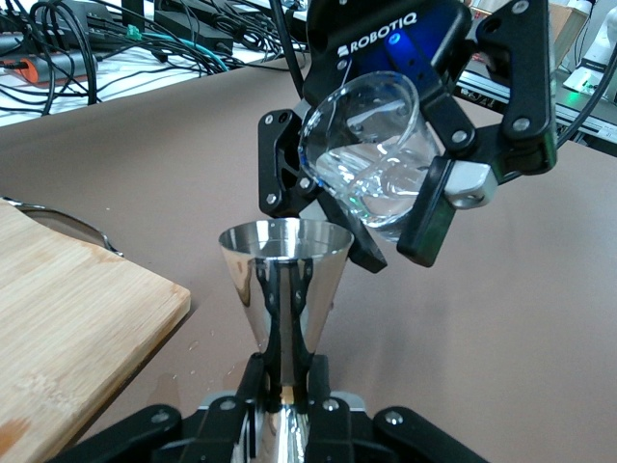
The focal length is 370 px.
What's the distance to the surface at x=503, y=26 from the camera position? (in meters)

The surface at x=503, y=26 sits about 0.171 meters away.

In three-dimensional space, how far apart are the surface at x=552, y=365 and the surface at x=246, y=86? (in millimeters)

It's about 628 millimeters.

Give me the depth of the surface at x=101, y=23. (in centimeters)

It's 64.0 centimeters away.

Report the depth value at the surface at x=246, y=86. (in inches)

Its depth is about 27.1 inches.

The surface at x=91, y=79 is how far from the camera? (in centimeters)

Approximately 48.7 centimeters.

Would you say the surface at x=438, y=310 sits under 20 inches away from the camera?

yes

